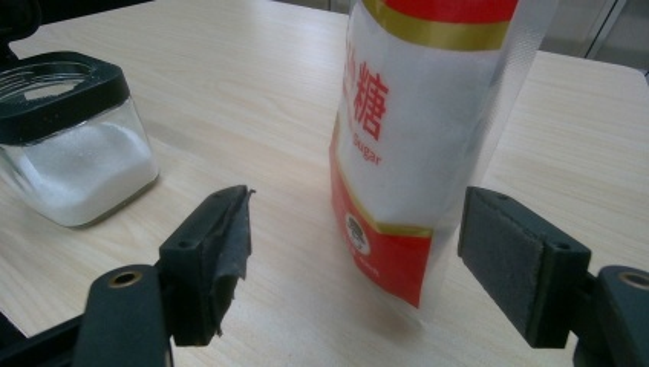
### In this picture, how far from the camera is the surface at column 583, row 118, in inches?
Estimated at 13.0 in.

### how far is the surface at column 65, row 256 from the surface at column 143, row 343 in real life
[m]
About 0.207 m.

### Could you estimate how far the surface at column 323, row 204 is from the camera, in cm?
I'd estimate 23.6 cm.

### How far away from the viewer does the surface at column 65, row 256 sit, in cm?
20.1 cm.

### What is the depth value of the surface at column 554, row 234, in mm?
Its depth is about 72 mm.

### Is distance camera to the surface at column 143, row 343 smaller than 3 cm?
Nope.

